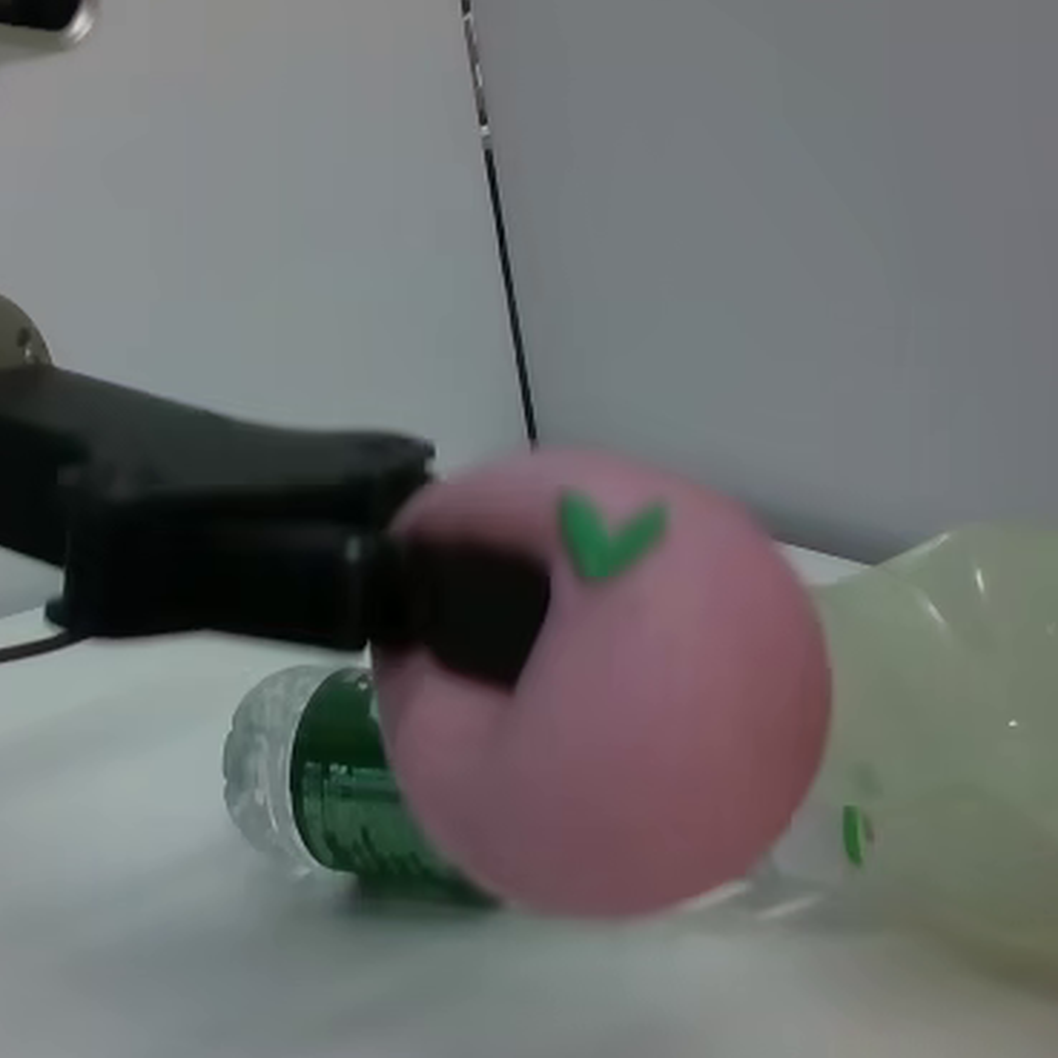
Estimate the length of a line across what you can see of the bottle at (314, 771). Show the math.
Real size ≈ 7.3 cm
Edge pixels: (265, 680), (384, 899)
Size in pixels = √((384 − 265)² + (899 − 680)²) = 249 px
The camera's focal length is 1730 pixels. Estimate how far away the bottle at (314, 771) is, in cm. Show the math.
Distance = focal length × real size / size in pixels = 1730 × 7.3 / 249 = 50.7 cm
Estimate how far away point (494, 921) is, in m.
0.471
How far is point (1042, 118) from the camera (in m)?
0.558
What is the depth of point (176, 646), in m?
0.747
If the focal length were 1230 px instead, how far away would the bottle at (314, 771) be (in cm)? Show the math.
Distance = focal length × real size / size in pixels = 1230 × 7.3 / 249 = 36.1 cm
